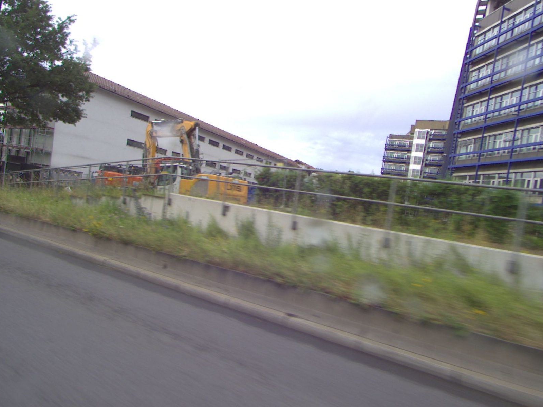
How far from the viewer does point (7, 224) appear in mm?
10045

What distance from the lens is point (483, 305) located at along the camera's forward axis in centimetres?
467

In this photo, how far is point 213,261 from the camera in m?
6.21

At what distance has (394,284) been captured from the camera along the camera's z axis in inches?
198

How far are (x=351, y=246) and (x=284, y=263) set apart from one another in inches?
52.8

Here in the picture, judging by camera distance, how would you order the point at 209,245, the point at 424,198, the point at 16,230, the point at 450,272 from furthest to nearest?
the point at 424,198 → the point at 16,230 → the point at 209,245 → the point at 450,272

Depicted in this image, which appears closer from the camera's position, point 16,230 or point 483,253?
point 483,253

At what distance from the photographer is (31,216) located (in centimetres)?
957

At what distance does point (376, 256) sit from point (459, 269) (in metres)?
1.39

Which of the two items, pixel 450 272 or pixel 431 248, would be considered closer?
pixel 450 272

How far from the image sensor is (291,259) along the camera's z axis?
248 inches

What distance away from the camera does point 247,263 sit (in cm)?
600

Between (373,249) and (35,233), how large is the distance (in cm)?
880

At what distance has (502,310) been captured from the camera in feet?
13.5

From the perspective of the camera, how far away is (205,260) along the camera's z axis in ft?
20.6

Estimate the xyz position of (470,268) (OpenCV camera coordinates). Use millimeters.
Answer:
(3355, 1065, 5717)

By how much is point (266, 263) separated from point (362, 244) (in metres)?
2.18

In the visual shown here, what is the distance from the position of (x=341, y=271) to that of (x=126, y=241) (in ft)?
15.3

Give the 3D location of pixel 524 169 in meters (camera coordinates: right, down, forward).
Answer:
(22.46, -2.90, 30.40)

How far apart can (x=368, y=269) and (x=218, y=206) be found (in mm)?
4408

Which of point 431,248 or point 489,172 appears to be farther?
point 489,172

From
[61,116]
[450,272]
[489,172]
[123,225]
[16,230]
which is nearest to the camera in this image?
[450,272]

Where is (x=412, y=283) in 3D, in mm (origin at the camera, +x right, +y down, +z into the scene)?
(2017, 1102, 4823)
